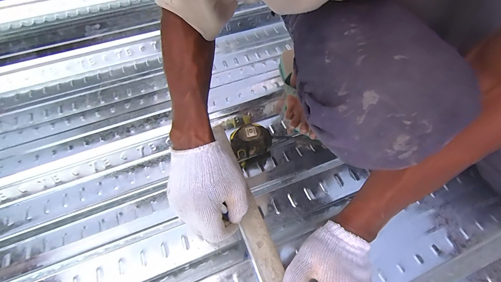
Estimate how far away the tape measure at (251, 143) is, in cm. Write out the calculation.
Endpoints: (231, 147), (270, 133)
True span ≈ 9.5 cm
Span in the image = √((270 - 231)² + (147 - 133)²) = 41 px
Focal length ≈ 250 px
Depth = focal length × true span / span in the image = 250 × 9.5 / 41 = 57.9 cm
